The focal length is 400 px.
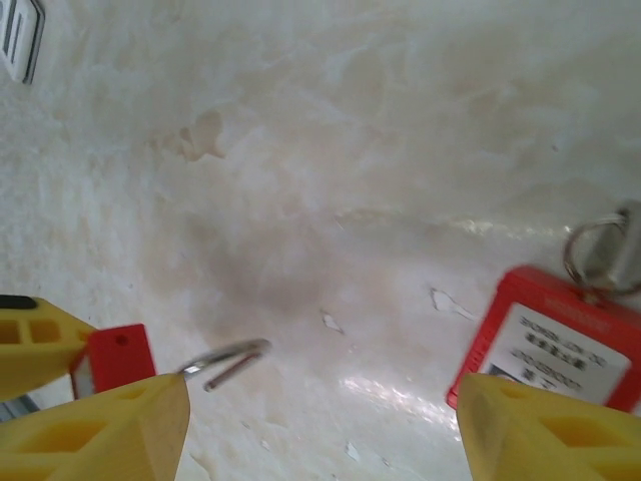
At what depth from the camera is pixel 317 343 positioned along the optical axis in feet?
0.571

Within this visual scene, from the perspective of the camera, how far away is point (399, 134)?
0.478 feet

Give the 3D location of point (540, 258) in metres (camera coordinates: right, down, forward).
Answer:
(0.066, 0.004, 0.118)

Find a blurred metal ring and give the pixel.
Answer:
(600, 252)

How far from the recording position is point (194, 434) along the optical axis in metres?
0.237

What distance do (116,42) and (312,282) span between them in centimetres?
24.1

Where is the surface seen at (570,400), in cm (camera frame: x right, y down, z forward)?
(4.8, 3.0, 7.5)

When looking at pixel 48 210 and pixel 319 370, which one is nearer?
pixel 319 370

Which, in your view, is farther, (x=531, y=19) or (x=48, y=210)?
(x=48, y=210)

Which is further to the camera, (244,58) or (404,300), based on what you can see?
(244,58)

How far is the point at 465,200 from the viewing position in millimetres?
131

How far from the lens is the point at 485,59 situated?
126 mm

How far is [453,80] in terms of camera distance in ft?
0.434

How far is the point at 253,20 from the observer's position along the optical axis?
191 mm

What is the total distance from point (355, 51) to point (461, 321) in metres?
0.111

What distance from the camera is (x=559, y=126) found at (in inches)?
4.47

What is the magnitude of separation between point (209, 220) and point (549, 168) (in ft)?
0.545

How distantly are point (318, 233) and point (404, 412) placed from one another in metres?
0.079
